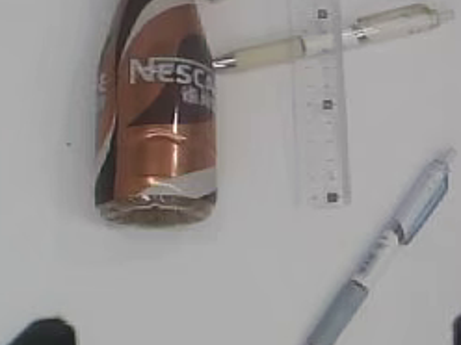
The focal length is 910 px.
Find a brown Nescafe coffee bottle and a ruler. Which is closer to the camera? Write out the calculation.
Brown Nescafe coffee bottle: pixel (158, 180), depth ≈ 40.2 cm
Ruler: pixel (318, 84), depth ≈ 49.0 cm
Comparison: 40.2 < 49.0
Answer: brown Nescafe coffee bottle
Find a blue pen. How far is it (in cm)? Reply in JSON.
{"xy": [426, 195], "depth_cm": 48.1}
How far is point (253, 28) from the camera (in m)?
0.493
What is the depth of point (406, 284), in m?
0.473
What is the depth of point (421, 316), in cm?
47.0
